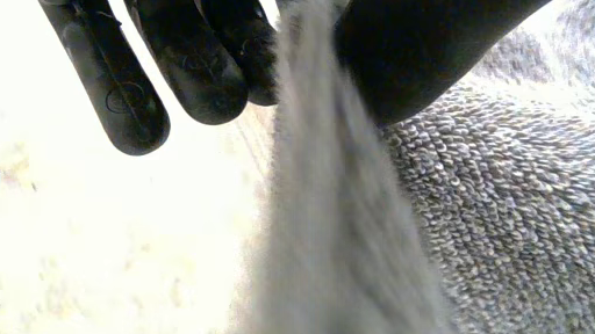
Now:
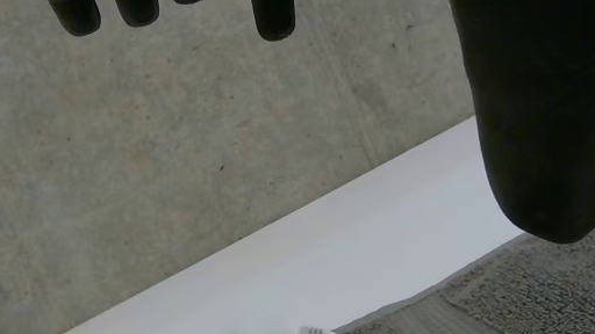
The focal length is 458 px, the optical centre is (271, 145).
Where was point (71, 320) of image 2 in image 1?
out of view
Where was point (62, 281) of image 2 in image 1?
out of view
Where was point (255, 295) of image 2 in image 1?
out of view
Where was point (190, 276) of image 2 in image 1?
out of view
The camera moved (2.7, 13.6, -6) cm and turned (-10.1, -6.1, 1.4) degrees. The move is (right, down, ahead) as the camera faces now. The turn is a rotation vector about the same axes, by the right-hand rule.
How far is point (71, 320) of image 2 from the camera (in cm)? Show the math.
Same point in image 1: out of view, so can't triangulate
Depth ≈ 57.8 cm
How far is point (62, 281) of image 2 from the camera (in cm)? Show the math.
Same point in image 1: out of view, so can't triangulate
Depth ≈ 57.6 cm
